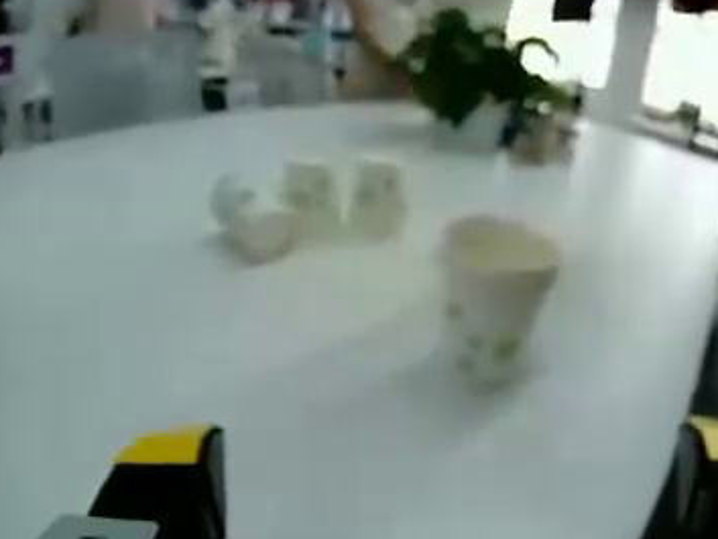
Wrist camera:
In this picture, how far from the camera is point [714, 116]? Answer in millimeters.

Around 3413 millimeters

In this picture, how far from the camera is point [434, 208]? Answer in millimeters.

Around 556 millimeters

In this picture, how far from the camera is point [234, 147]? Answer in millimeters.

Around 781 millimeters

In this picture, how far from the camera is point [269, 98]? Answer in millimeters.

Around 2573 millimeters

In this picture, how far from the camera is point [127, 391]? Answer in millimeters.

Around 244 millimeters

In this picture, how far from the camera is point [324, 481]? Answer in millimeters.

Around 205 millimeters

